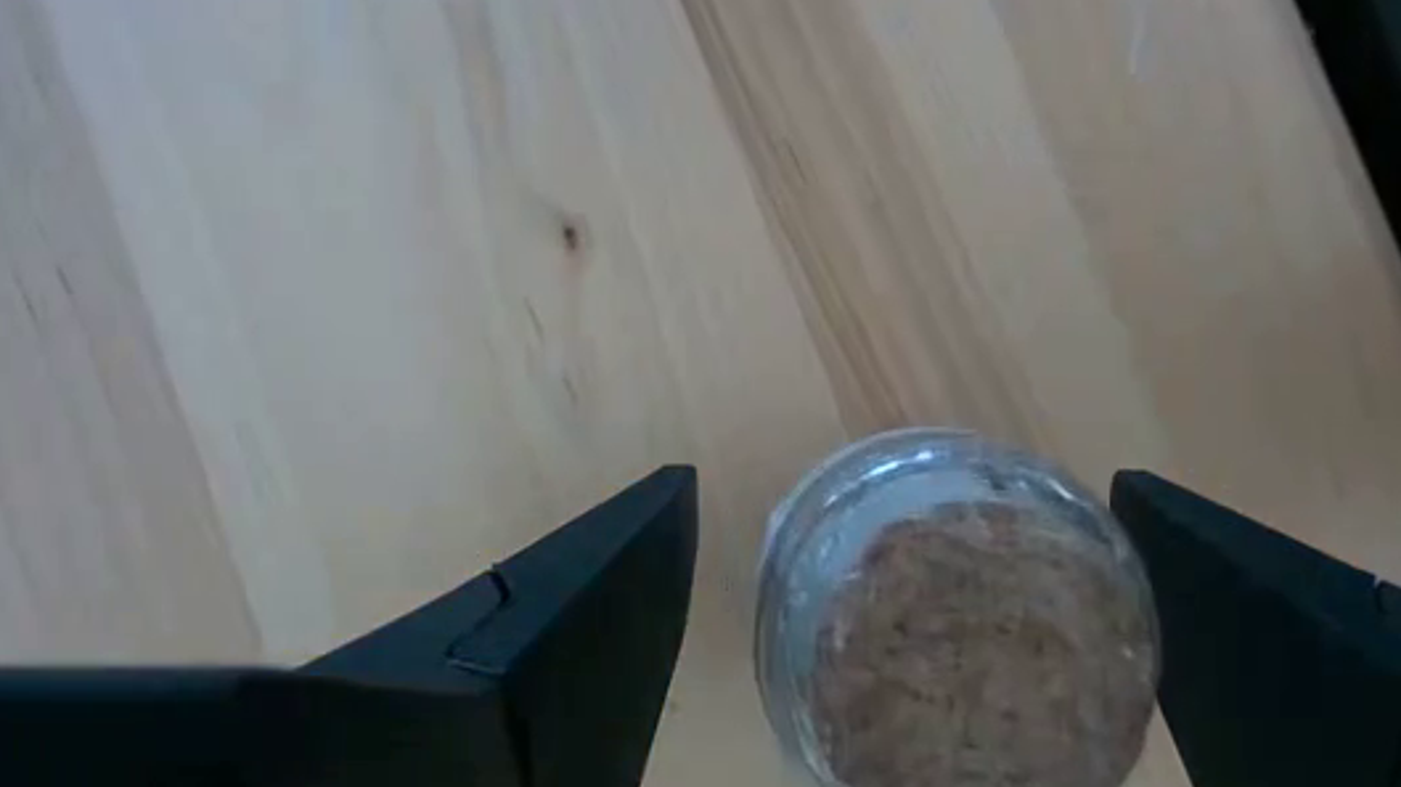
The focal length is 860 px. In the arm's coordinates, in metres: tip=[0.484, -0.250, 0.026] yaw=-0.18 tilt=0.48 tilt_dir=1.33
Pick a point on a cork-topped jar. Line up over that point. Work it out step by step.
Cork-topped jar: at (960, 626)
Where the gripper would land: (899, 505)
Offset right in the picture ≈ 0.001 m
Offset up in the picture ≈ -0.009 m
Picture right, in the arm's axes = (cos(yaw), sin(yaw)) = (cos(-0.18), sin(-0.18)) = (0.984, -0.179)
Picture up, in the arm's axes = (-sin(yaw), cos(yaw)) = (0.179, 0.984)
Move = offset right × picture right + offset up × picture up = 0.001 × (0.984, -0.179) + (-0.009) × (0.179, 0.984) = (-0.001, -0.009) m
Goal = tip + move = (0.484, -0.250) + (-0.001, -0.009) = (0.483, -0.259) m
Distance to move = √((-0.001)² + (-0.009)²) = 0.009 m
Already lined up (within 0.02 m)? 0.009 < 0.02, so yes
